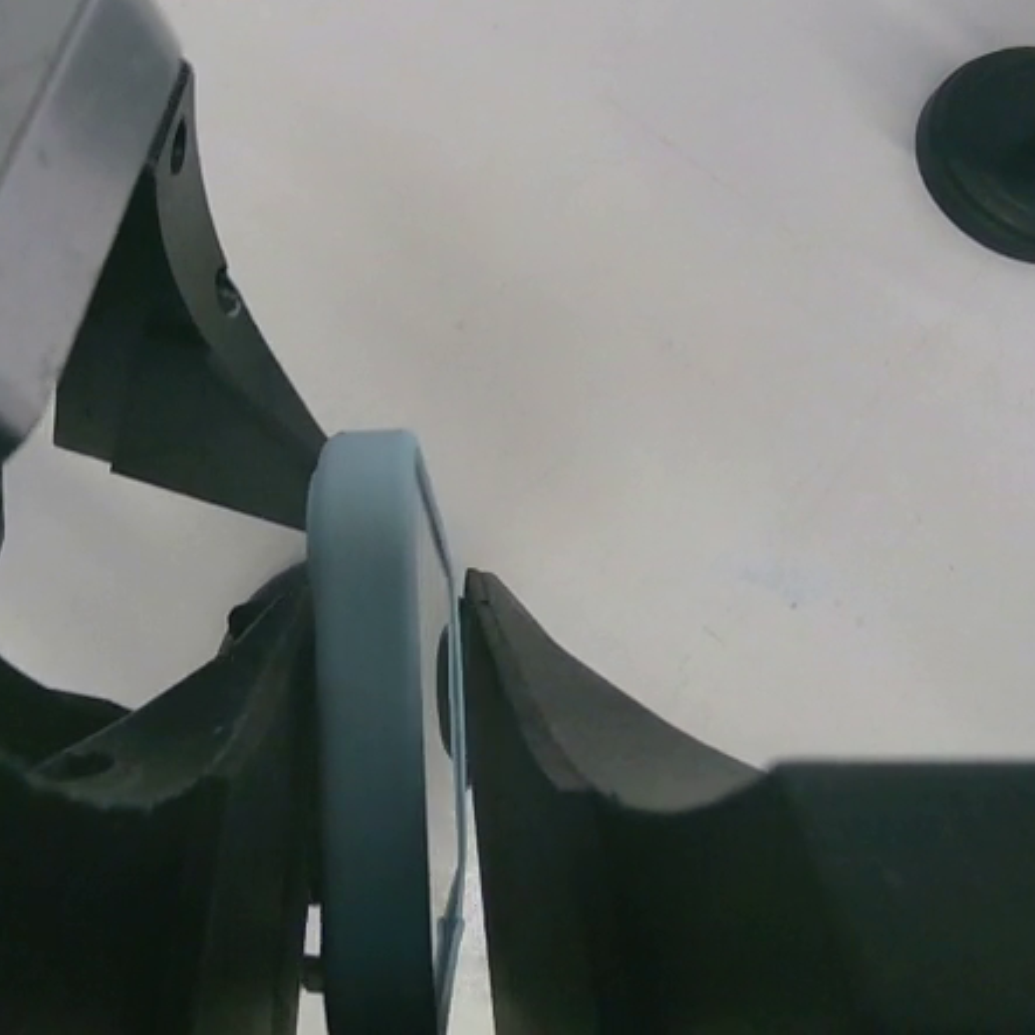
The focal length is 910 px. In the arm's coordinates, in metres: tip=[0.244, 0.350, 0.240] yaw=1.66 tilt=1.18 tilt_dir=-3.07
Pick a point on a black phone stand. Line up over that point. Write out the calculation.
Black phone stand: at (1033, 153)
Going straight down, the gripper lands at: (396, 594)
Error right in the picture ≈ 0.301 m
Error up in the picture ≈ 0.244 m
Picture right, in the arm's axes = (cos(yaw), sin(yaw)) = (cos(1.66), sin(1.66)) = (-0.089, 0.996)
Picture up, in the arm's axes = (-sin(yaw), cos(yaw)) = (-0.996, -0.089)
Move = error right × picture right + error up × picture up = 0.301 × (-0.089, 0.996) + 0.244 × (-0.996, -0.089) = (-0.270, 0.278) m
New position = tip + move = (0.244, 0.350) + (-0.270, 0.278) = (-0.026, 0.628) m
Length of the move = √((-0.270)² + 0.278²) = 0.388 m
Lined up before moving (within 0.02 m)? 0.388 ≥ 0.02, so no
